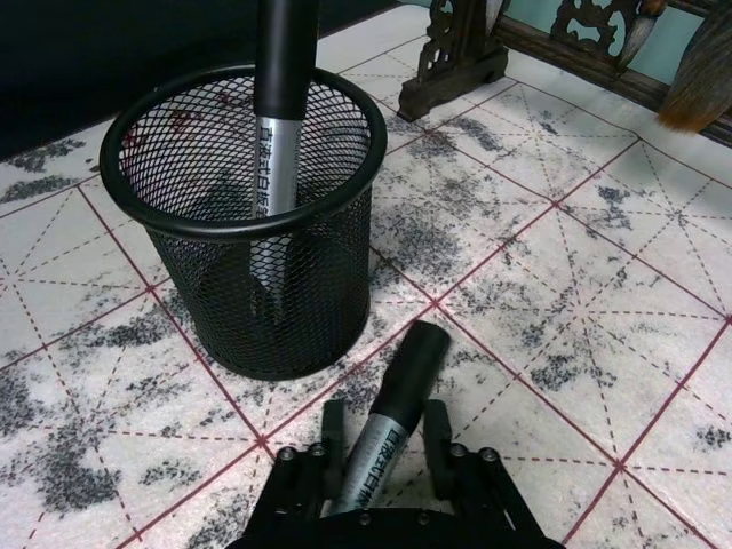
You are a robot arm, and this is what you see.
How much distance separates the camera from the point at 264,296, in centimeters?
~14.7 centimeters

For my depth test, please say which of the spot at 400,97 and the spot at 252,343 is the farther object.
the spot at 400,97

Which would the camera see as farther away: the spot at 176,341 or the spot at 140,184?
the spot at 176,341

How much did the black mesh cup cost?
The photo doesn't show its price, so I can't tell.

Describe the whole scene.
A black mesh cup with a black-and-silver marker standing in it sits on a pale surface printed with red grid lines and scattered with dark smudges. A similar marker lies between two dark gripper fingers at the bottom of the view. At the top right there is a carved dark wooden stand with brushes hanging near it.

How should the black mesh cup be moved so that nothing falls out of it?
Keep it upright and lift gently.

